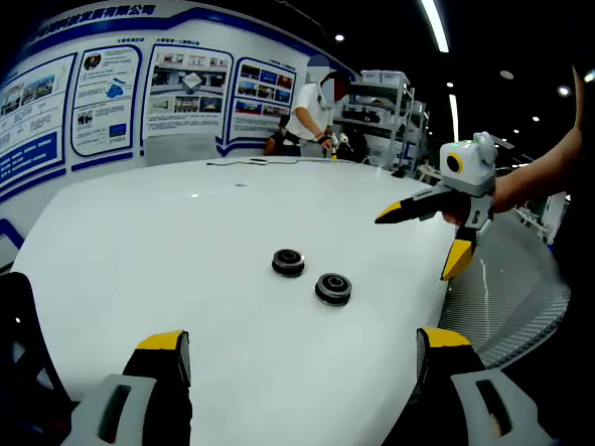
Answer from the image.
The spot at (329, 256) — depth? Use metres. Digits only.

0.332

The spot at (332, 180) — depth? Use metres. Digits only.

0.890

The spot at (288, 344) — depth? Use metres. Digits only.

0.176

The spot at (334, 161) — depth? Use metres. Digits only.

1.613

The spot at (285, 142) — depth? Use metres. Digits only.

1.803

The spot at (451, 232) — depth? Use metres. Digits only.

0.532

